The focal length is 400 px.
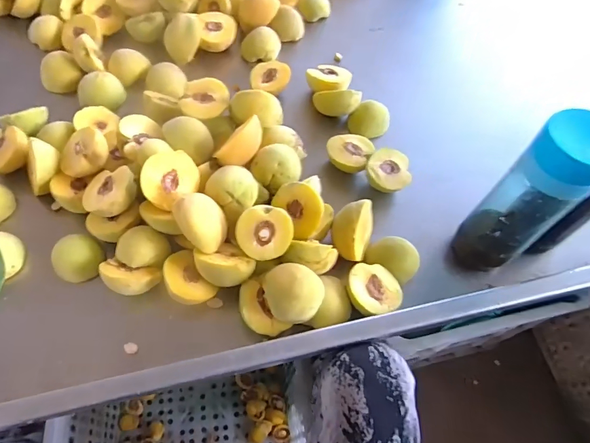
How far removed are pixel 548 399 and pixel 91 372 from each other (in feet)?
2.735

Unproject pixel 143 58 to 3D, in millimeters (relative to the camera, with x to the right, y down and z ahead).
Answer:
(-248, -263, 645)

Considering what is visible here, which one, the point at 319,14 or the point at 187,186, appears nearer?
the point at 187,186

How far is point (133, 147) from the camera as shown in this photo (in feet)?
1.592

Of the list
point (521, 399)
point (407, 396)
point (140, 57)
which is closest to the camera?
point (407, 396)

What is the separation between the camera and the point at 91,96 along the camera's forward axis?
1.932ft

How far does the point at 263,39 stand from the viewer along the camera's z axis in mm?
680

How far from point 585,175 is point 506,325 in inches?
14.85

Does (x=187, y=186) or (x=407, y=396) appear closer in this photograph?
(x=407, y=396)

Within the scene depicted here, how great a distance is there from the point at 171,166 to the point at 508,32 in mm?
1199

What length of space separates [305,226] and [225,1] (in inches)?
18.39

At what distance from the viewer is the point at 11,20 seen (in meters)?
0.722

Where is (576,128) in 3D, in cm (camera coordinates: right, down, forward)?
(24.3, -8.0, 38.3)

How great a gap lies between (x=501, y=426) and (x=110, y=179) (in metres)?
0.827

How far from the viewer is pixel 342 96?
1.964 ft

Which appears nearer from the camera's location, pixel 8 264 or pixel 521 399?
pixel 8 264

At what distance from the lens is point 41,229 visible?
492 mm

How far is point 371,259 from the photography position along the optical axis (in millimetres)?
495

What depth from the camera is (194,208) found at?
1.377 ft

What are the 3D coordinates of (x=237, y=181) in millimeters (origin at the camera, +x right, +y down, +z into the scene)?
(-67, -45, 455)

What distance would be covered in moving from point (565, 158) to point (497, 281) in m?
0.203

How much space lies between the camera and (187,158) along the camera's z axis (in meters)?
0.462

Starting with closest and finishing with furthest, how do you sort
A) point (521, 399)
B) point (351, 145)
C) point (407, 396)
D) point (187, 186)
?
point (407, 396)
point (187, 186)
point (351, 145)
point (521, 399)
